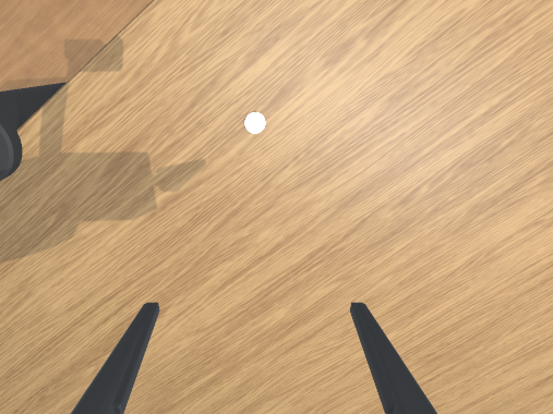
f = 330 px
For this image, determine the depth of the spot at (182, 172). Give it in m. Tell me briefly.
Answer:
The camera is 0.392 metres from the spot at (182, 172).
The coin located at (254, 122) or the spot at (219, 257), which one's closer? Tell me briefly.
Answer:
The coin located at (254, 122).
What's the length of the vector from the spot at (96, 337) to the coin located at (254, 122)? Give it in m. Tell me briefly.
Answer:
About 0.385 metres apart.
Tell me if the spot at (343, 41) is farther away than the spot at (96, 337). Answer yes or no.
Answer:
No.
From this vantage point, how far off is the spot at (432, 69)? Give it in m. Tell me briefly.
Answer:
0.391 metres, roughly.
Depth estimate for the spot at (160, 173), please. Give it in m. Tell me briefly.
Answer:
That's 0.388 metres.
